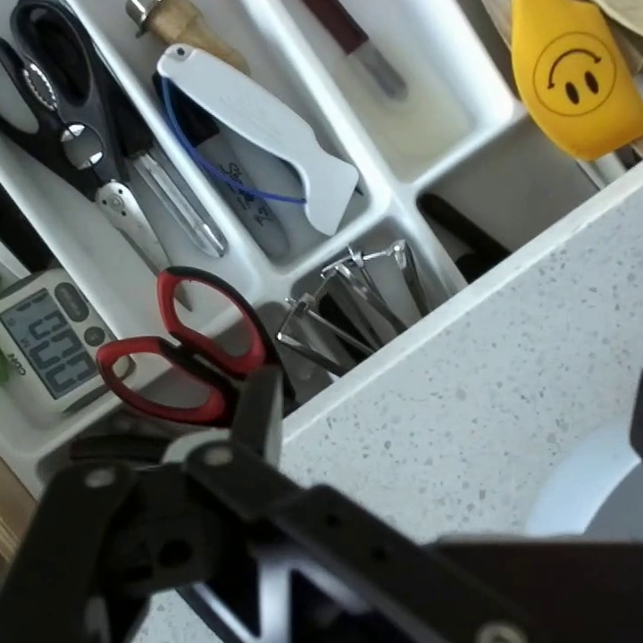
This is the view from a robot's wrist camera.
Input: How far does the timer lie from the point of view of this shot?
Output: 41.0 centimeters
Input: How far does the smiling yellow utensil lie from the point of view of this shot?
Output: 39.7 centimeters
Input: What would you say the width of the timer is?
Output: 5.9 centimeters
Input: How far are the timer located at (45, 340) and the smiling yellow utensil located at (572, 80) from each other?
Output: 36.1 centimeters
